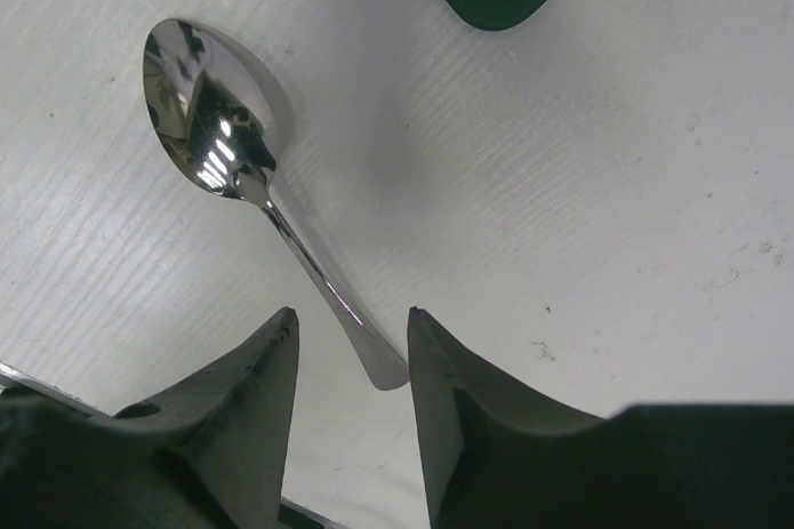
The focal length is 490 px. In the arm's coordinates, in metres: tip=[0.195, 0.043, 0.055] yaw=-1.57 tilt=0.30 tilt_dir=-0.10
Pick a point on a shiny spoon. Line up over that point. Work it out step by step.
Shiny spoon: pixel (213, 117)
Spot straight below the gripper: (350, 242)
Offset right in the image ≈ -0.042 m
Offset up in the image ≈ 0.051 m
Image right, in the arm's axes = (cos(yaw), sin(yaw)) = (cos(-1.57), sin(-1.57)) = (0.001, -1.000)
Image up, in the arm's axes = (-sin(yaw), cos(yaw)) = (1.000, 0.001)
Move = offset right × image right + offset up × image up = -0.042 × (0.001, -1.000) + 0.051 × (1.000, 0.001) = (0.051, 0.042) m
New position = tip + move = (0.195, 0.043) + (0.051, 0.042) = (0.246, 0.085) m
Distance to move = √(0.051² + 0.042²) = 0.066 m
Lined up before the move (within 0.02 m)? 0.066 ≥ 0.02, so no
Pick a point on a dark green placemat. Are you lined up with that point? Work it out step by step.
Dark green placemat: pixel (492, 3)
Spot straight below the gripper: (350, 242)
Offset right in the image ≈ 0.041 m
Offset up in the image ≈ 0.081 m
Image right, in the arm's axes = (cos(yaw), sin(yaw)) = (cos(-1.57), sin(-1.57)) = (0.001, -1.000)
Image up, in the arm's axes = (-sin(yaw), cos(yaw)) = (1.000, 0.001)
Move = offset right × image right + offset up × image up = 0.041 × (0.001, -1.000) + 0.081 × (1.000, 0.001) = (0.081, -0.041) m
New position = tip + move = (0.195, 0.043) + (0.081, -0.041) = (0.276, 0.002) m
Distance to move = √(0.081² + (-0.041)²) = 0.091 m
Lined up (within 0.02 m)? 0.091 ≥ 0.02, so no
